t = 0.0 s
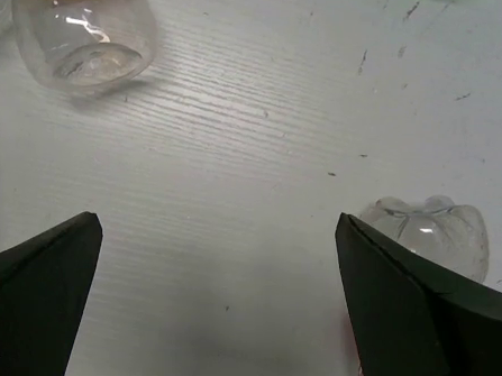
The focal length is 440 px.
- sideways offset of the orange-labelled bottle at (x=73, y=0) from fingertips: left 3 inches
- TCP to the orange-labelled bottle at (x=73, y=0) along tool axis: 5 inches
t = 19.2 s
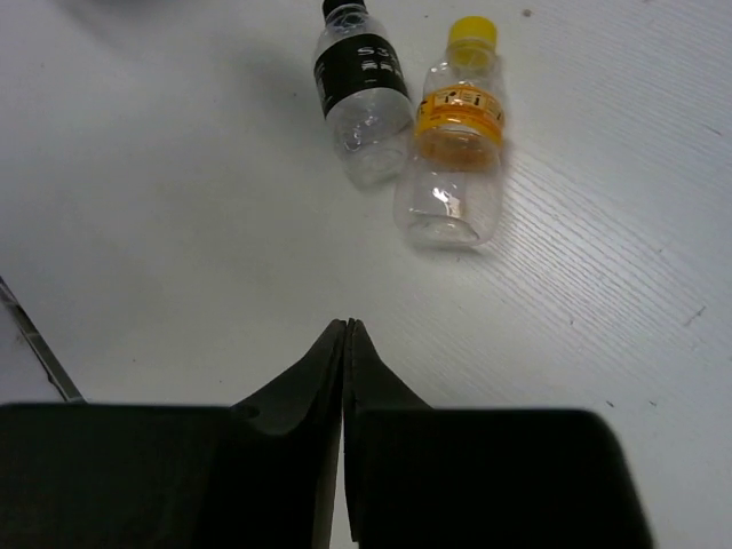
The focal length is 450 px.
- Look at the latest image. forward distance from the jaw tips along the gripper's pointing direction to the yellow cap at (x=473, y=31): 9 inches
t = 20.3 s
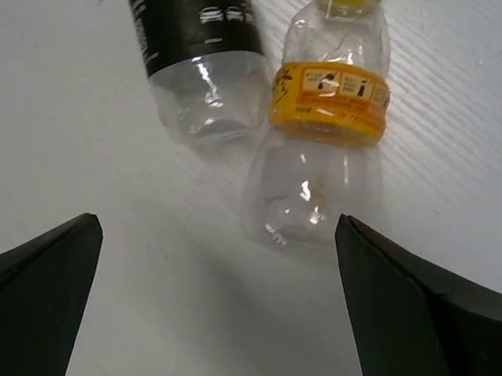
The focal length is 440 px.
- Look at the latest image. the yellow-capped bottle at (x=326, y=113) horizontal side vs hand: right
